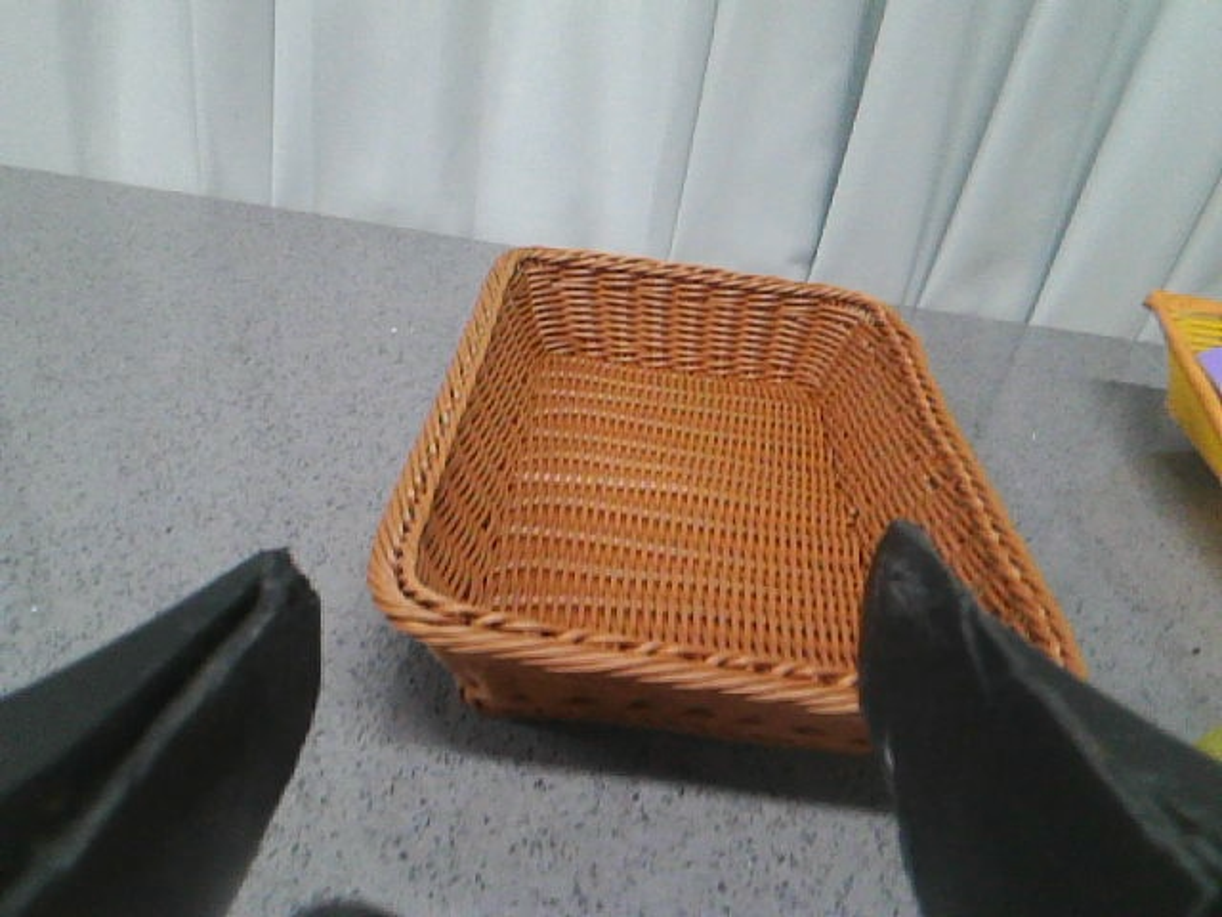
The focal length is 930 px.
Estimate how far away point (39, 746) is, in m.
0.066
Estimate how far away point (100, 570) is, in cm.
37.6
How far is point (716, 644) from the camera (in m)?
0.376
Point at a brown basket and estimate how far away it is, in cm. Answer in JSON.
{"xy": [697, 507], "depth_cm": 45.4}
